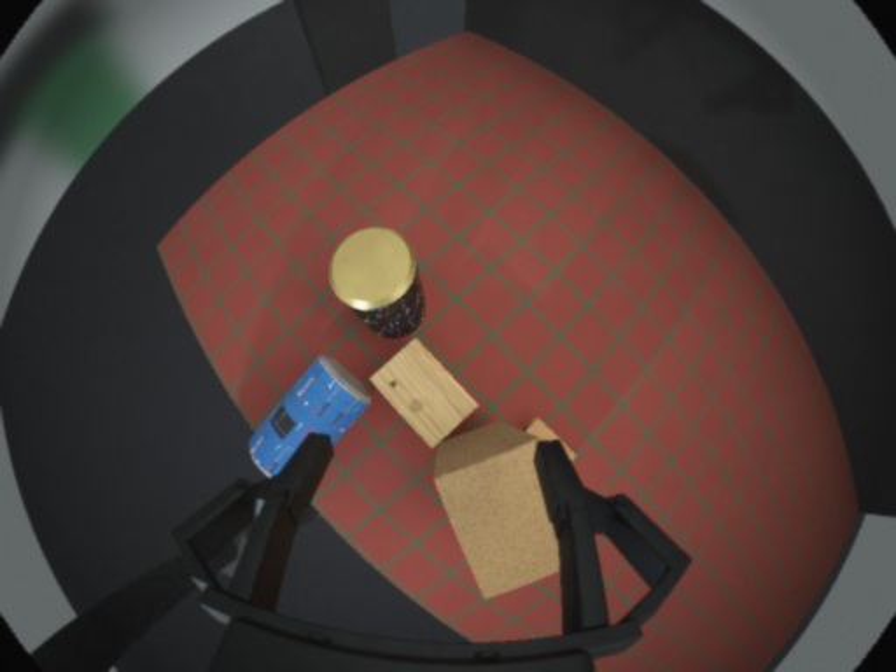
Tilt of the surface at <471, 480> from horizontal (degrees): 0°
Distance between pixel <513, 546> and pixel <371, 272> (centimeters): 20.1 cm
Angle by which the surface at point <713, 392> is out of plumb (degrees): 90°
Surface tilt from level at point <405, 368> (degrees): 0°
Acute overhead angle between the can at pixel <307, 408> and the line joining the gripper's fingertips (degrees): 49°
